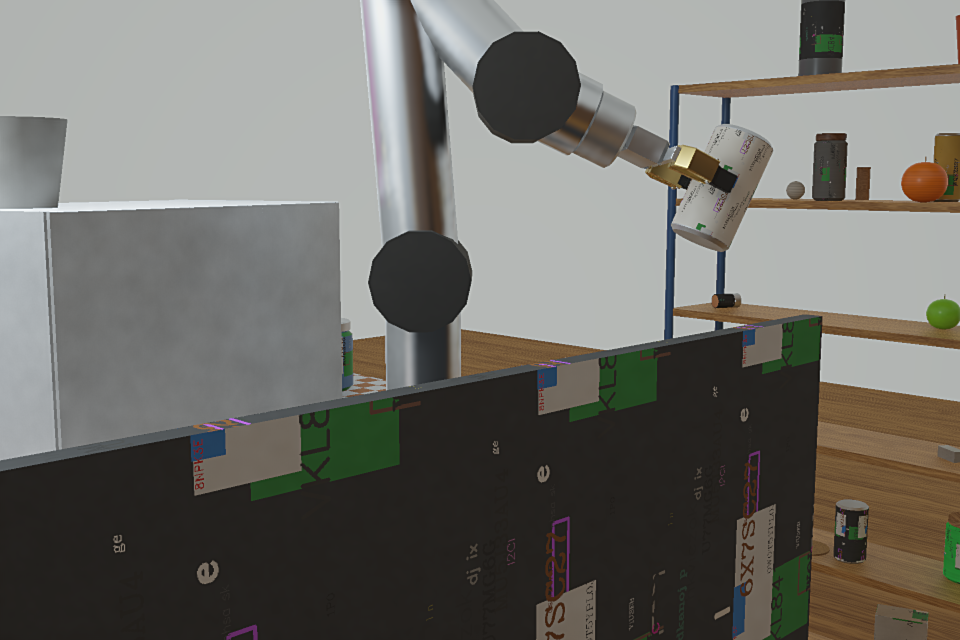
What distance is the cup seen at (31, 161) from the camera at?
947mm
Next, the distance between the surface at (17, 360) and the can seen at (714, 206).
682mm
How far away from the viewer does the can seen at (714, 206) sit?
1091mm
Please verify whether the lens is less than 1600mm from the surface at (17, 360). Return a boolean.
True
Distance of the surface at (518, 130) from the lens?
1037mm
Does the surface at (431, 357) appear deeper in the image than the surface at (182, 571)? Return a boolean.
True
what is distance of the surface at (414, 137) to the camera
1077mm
Estimate the distance between the camera and the surface at (553, 69).
1029mm
